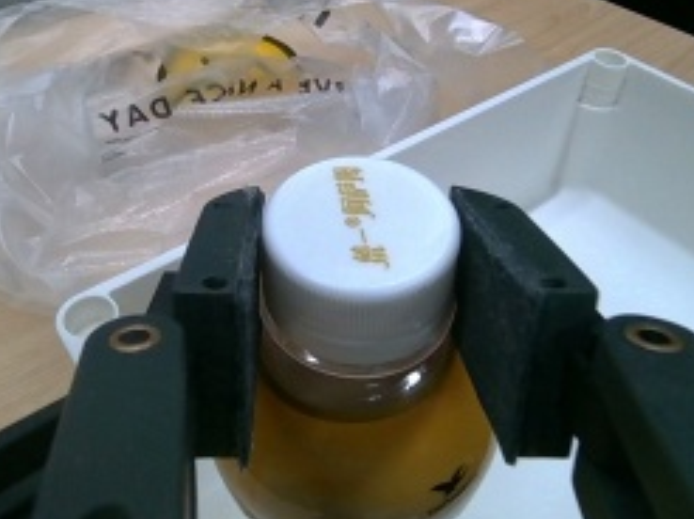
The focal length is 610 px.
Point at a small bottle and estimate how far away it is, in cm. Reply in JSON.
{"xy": [370, 427], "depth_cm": 8.5}
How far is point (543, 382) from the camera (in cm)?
7.3
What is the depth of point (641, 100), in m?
0.305
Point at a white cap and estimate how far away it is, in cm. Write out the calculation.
Position in the image: (368, 322)
Endpoints: (266, 262), (455, 262)
Apparent size = 455 − 266 = 189 px
True size ≈ 2.5 cm
Depth = focal length × true size / apparent size = 610 × 2.5 / 189 = 8.1 cm
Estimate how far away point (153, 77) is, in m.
0.368
